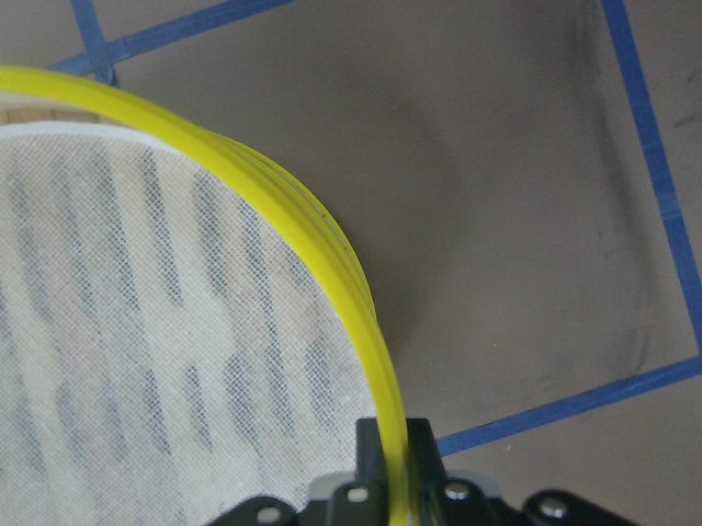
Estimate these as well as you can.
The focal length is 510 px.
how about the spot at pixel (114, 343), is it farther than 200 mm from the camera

no

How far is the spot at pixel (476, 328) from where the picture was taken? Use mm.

about 252 mm

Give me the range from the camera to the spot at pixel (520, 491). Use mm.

about 259 mm

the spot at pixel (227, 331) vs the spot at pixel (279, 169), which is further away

the spot at pixel (279, 169)

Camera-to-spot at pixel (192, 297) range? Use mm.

about 163 mm

